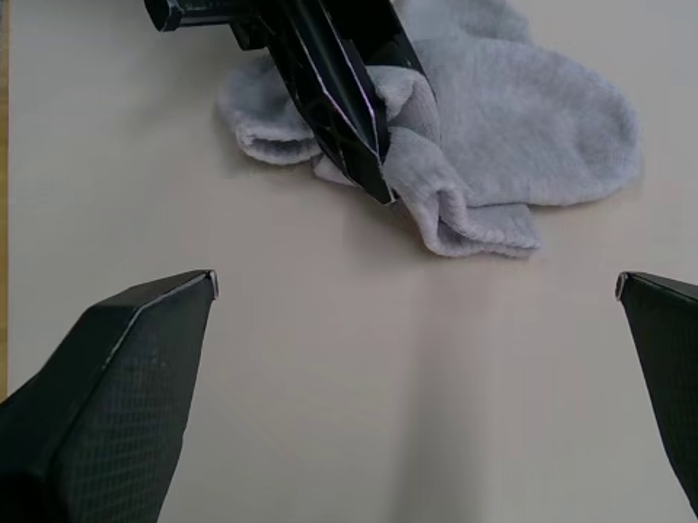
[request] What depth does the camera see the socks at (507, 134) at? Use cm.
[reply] 22 centimeters
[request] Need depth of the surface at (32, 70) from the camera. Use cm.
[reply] 22 centimeters
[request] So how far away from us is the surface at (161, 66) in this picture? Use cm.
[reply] 23 centimeters
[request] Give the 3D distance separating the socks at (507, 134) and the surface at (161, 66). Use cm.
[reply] 14 centimeters
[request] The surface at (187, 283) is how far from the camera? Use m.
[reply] 0.09 meters
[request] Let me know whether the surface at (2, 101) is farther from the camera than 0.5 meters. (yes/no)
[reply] no
